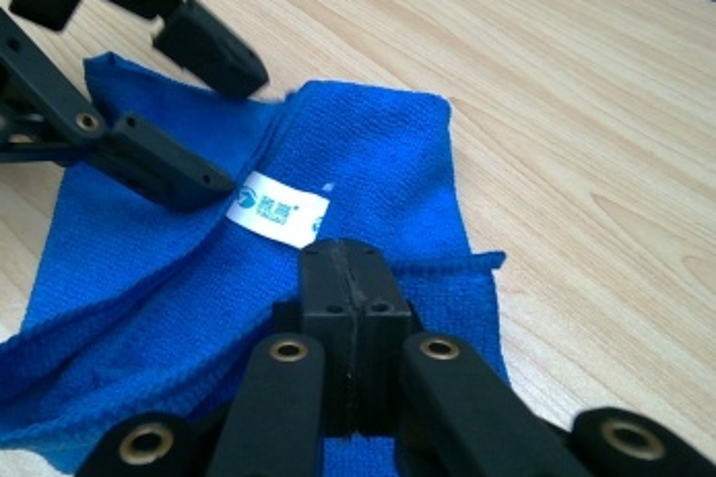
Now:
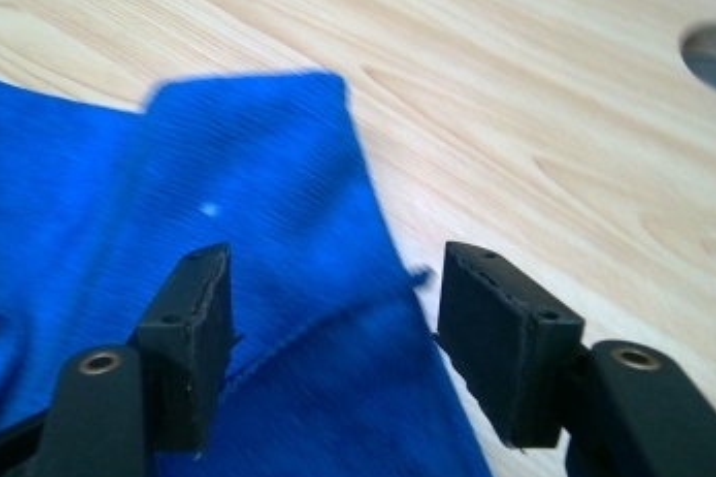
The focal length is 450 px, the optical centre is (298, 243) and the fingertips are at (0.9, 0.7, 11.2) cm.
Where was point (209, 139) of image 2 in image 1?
[338, 131]
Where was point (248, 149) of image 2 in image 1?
[366, 144]
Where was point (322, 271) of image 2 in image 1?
[410, 247]
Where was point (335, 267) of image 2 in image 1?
[420, 246]
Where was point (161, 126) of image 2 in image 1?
[303, 114]
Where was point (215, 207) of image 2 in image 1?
[334, 184]
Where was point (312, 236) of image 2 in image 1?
[405, 220]
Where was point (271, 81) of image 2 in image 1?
[393, 94]
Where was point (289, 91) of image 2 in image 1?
[406, 105]
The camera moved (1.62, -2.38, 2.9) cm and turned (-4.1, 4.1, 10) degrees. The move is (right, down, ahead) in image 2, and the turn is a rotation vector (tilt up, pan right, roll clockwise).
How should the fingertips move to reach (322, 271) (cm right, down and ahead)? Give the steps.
In image 1: (410, 247)
Lens distortion: small
Corrected for the turn = (410, 247) rotated by (4.1, -4.1, -10) degrees = (373, 199)
Disparity in y = 199 - 271 = -72 px
Pixels from centre = 199 - 243 = -44 px
Depth = (focal length × move down - pixels from centre × move ahead) / disparity = (450 × (-2.38) - (-44) × 2.9) / (-72) = (-1071 - (-127.6)) / (-72) = -943.4 / (-72) = 13.1 cm
Right of the camera = (x - centre x) × depth / focal length = (322 - 298) × 13.1 / 450 = 0.7 cm
Down from the camera = (y - centre y) × depth / focal length = (271 - 243) × 13.1 / 450 = 0.8 cm
Offset = (right, down, depth) - fingertips = (0.7, 0.8, 13.1) - (0.9, 0.7, 11.2) = (-0.2, 0.1, 1.9) cm
Between the fingers? no
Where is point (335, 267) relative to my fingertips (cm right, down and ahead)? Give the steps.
In image 1: (420, 246)
Lens distortion: small
Corrected for the turn = (420, 246) rotated by (4.1, -4.1, -10) degrees = (382, 196)
Disparity in y = 196 - 267 = -71 px
Pixels from centre = 196 - 243 = -47 px
Depth = (focal length × move down - pixels from centre × move ahead) / disparity = (450 × (-2.38) - (-47) × 2.9) / (-71) = (-1071 - (-136.3)) / (-71) = -934.7 / (-71) = 13.2 cm
Right of the camera = (x - centre x) × depth / focal length = (335 - 298) × 13.2 / 450 = 1.1 cm
Down from the camera = (y - centre y) × depth / focal length = (267 - 243) × 13.2 / 450 = 0.7 cm
Offset = (right, down, depth) - fingertips = (1.1, 0.7, 13.2) - (0.9, 0.7, 11.2) = (0.2, 0.0, 2.0) cm
Between the fingers? no
